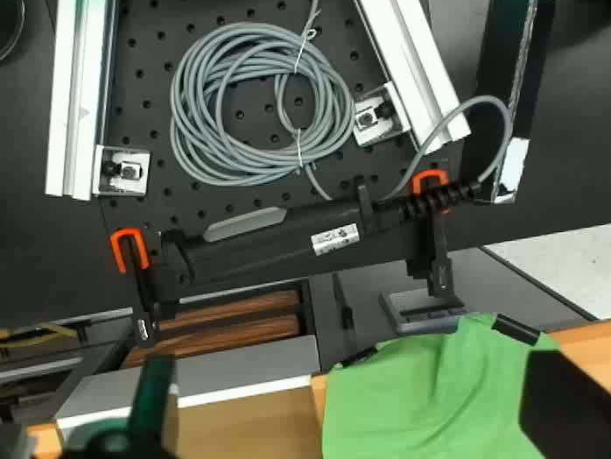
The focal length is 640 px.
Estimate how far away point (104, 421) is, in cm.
83.4
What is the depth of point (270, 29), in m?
0.636
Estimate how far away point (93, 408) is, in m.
0.877
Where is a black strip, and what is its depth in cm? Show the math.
Pixel: (508, 325)
Edge pixels: (494, 320), (537, 340)
Size in the image = √((537 − 494)² + (340 − 320)²) = 47 px
Real size ≈ 5.2 cm
Depth = focal length × real size ÷ size in the image = 640 × 5.2 ÷ 47 = 70.8 cm
